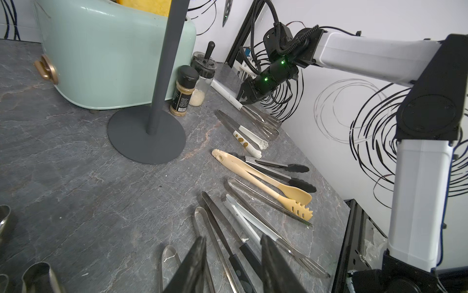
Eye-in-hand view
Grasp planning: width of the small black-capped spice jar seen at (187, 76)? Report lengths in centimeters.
3.7 centimeters
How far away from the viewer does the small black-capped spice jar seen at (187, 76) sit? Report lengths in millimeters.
323 millimeters
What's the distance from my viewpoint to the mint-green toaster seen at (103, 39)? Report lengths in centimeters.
21.9 centimeters
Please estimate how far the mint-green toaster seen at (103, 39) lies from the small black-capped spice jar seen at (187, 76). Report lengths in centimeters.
13.4 centimeters
